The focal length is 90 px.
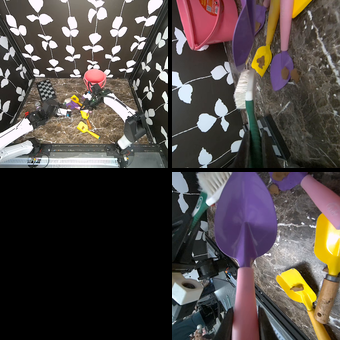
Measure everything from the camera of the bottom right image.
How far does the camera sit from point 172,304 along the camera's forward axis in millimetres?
113

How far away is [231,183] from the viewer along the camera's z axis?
0.329 feet

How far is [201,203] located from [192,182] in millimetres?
511

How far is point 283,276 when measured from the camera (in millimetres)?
256

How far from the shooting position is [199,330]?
1110mm

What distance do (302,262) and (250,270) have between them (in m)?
0.18

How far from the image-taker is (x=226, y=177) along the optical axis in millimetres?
119

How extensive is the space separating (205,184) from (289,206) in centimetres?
17.3

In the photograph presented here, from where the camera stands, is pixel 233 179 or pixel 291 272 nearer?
pixel 233 179

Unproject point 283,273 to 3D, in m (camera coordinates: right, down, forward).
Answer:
(0.069, 0.044, 0.252)

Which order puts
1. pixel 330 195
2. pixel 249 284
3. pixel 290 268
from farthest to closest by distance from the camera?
pixel 290 268
pixel 330 195
pixel 249 284

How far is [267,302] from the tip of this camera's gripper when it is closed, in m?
0.29

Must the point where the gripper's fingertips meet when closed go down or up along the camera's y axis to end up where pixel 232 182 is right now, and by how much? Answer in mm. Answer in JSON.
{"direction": "up", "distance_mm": 126}

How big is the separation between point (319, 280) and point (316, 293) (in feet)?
0.11

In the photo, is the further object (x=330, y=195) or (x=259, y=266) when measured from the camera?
(x=259, y=266)

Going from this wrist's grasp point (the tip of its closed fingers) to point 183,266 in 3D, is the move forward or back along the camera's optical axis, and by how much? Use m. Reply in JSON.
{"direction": "forward", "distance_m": 0.069}

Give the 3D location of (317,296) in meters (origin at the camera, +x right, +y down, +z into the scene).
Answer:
(0.136, 0.086, 0.229)

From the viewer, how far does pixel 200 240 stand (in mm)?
641

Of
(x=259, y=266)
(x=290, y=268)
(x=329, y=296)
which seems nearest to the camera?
(x=329, y=296)

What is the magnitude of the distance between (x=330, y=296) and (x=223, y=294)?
0.65 meters

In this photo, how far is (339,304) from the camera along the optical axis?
205 millimetres

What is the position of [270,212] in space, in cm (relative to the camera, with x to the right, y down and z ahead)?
(1.5, -4.4, 10.6)

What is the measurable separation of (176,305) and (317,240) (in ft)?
0.81

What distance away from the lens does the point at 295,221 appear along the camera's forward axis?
0.22 m

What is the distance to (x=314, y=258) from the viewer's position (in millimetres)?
214

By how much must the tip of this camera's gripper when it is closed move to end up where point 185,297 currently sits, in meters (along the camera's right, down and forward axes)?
(-0.081, -0.002, 0.019)

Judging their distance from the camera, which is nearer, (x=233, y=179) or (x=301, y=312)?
(x=233, y=179)
